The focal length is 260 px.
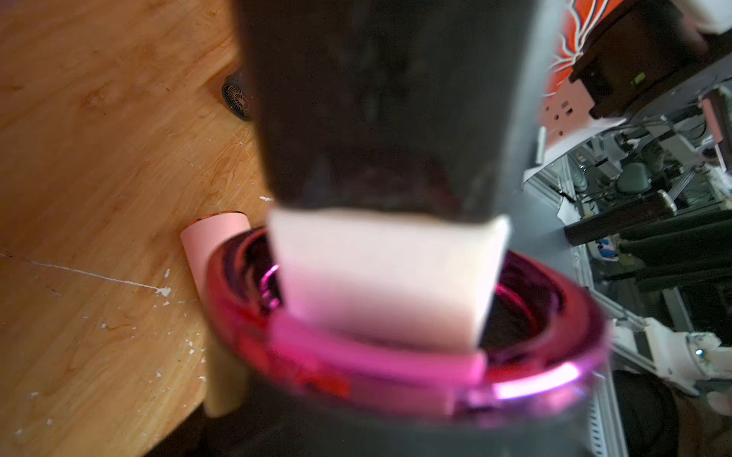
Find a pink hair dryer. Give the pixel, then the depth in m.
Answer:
(214, 237), 0.291 m

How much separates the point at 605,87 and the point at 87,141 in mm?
623

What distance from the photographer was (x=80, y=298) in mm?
278

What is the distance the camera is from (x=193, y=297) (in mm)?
322

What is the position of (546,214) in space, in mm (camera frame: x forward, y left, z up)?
(781, -535, 20)

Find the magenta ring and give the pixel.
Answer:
(395, 369)

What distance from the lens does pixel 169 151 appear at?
374 mm

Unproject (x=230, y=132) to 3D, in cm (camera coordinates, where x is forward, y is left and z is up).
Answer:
(42.8, 23.4, 13.9)

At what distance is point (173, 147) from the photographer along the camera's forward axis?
37.9 centimetres

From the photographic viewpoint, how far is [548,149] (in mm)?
329

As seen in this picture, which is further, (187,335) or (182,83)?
(182,83)

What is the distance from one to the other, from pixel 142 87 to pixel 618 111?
2.047 ft

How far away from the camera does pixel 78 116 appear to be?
0.34m

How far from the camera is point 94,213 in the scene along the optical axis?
31.0 centimetres

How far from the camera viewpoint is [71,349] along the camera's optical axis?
0.26m

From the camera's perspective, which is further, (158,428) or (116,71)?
(116,71)

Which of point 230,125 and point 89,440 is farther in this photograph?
point 230,125

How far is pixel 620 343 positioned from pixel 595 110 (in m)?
0.73

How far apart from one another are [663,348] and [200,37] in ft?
4.41
